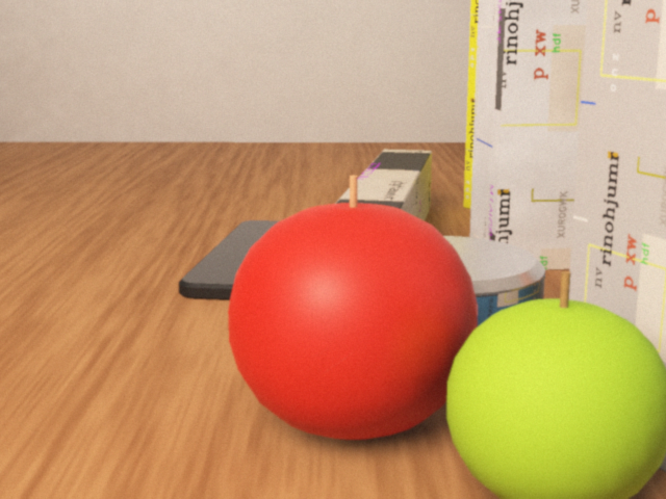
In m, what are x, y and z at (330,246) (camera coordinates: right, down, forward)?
(-0.001, -0.001, 0.279)

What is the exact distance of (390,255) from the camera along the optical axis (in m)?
0.278

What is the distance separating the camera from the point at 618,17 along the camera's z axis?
0.280 meters

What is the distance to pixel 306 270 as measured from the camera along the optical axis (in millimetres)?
277

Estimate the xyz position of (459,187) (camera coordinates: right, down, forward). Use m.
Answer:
(0.103, -0.051, 0.751)

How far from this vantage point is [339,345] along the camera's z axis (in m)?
0.270

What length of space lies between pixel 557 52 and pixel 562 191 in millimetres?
75

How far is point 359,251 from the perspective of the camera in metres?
0.277

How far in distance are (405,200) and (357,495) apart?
0.243 m

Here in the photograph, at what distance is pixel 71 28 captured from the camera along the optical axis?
3.218 ft

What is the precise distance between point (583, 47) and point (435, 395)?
26.5cm

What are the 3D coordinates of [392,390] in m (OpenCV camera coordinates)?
(0.018, 0.042, 0.276)

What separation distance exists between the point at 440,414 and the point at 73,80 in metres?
0.775

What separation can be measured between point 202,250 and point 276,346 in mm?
286

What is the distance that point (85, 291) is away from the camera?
0.474m

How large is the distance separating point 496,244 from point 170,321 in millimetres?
155

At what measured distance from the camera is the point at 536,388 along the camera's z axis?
0.237 meters

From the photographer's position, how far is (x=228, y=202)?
0.694 meters
